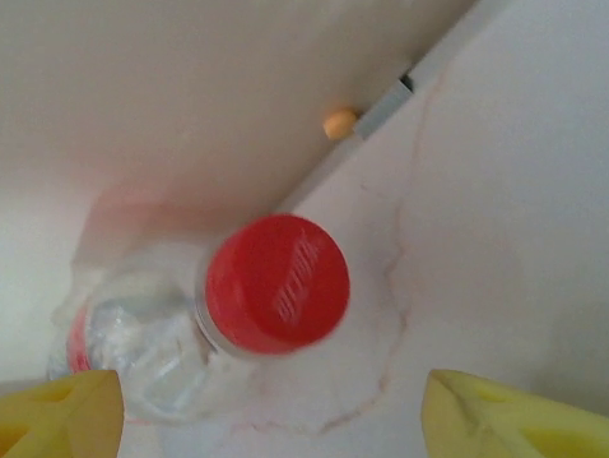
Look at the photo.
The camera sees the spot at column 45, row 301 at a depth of 25.6 centimeters.
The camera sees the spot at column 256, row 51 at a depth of 12.5 centimeters.
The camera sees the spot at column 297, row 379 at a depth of 16.2 centimeters.
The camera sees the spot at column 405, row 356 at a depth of 12.2 centimeters.
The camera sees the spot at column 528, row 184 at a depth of 9.5 centimeters.
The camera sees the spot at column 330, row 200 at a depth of 14.6 centimeters.
